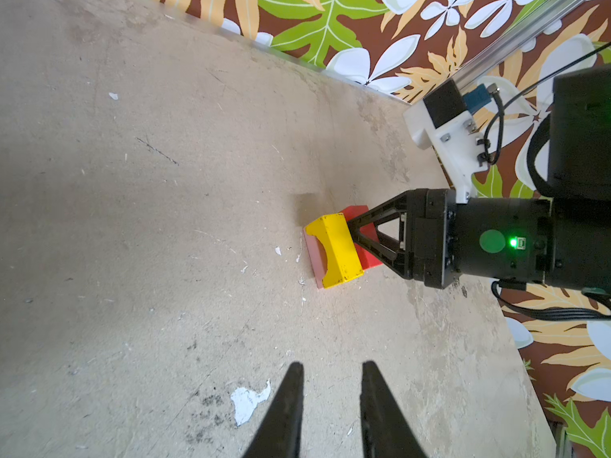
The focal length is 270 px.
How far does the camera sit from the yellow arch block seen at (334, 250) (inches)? 9.2
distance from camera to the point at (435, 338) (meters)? 0.353
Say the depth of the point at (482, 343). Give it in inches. 16.8
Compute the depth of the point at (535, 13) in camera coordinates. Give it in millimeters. 463
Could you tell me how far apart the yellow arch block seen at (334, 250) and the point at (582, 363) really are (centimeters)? 63.0
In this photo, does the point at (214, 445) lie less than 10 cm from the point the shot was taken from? No
